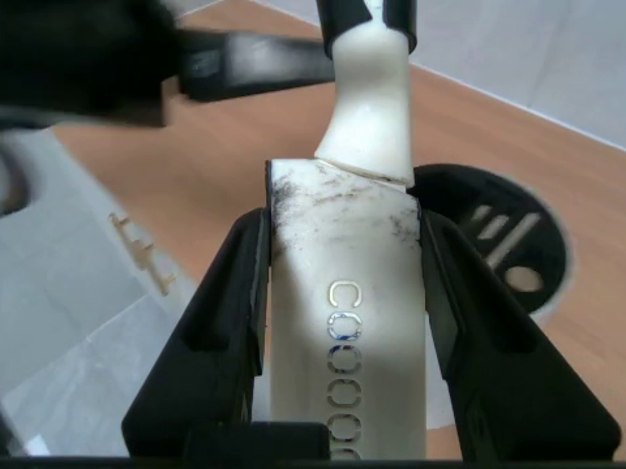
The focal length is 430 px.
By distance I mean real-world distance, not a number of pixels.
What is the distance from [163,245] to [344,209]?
19.57 inches

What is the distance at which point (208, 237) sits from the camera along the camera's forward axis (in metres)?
0.585

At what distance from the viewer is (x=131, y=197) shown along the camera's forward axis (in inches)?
25.55

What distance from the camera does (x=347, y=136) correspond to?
136mm

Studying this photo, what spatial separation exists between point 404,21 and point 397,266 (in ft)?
0.269

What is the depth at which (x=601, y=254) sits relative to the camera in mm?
541

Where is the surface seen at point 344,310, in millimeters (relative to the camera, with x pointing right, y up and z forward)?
(9, -22, 123)

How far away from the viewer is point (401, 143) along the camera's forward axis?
13.8 cm

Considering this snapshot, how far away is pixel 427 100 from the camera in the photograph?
2.490ft

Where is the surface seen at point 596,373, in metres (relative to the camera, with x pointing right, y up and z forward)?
(0.296, -0.145, 0.440)

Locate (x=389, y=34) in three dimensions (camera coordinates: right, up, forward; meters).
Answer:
(0.025, 0.066, 0.139)

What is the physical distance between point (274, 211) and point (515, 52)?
69.4 cm

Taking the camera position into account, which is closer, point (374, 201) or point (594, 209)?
point (374, 201)

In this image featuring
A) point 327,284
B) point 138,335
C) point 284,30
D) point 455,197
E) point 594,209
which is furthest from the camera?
point 138,335

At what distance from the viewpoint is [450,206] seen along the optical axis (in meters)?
0.335

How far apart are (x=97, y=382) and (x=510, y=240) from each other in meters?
1.333

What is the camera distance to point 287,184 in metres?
0.135

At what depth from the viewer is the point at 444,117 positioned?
72.3cm

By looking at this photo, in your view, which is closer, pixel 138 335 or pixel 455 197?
pixel 455 197

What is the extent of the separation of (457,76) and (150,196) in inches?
22.51

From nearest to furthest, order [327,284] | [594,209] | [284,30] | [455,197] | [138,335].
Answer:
[327,284]
[455,197]
[594,209]
[284,30]
[138,335]

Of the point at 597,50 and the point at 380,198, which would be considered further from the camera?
the point at 597,50

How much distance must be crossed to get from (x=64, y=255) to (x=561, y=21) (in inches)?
46.22
